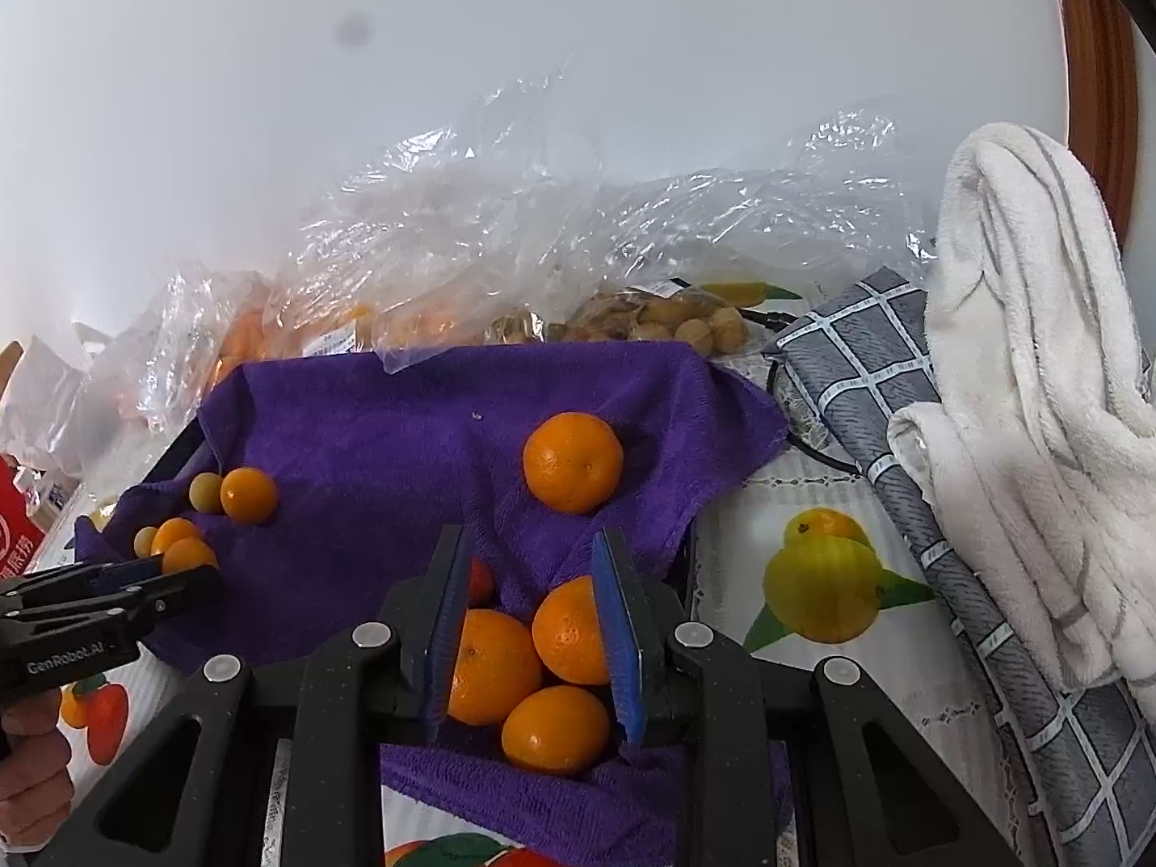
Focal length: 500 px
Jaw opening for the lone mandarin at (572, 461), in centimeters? 4.2 centimeters.
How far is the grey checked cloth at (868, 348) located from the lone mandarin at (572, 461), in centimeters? 15.3 centimeters.
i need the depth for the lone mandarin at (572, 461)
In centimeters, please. 19.7 centimeters.
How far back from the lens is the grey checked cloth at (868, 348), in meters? 0.197 meters.
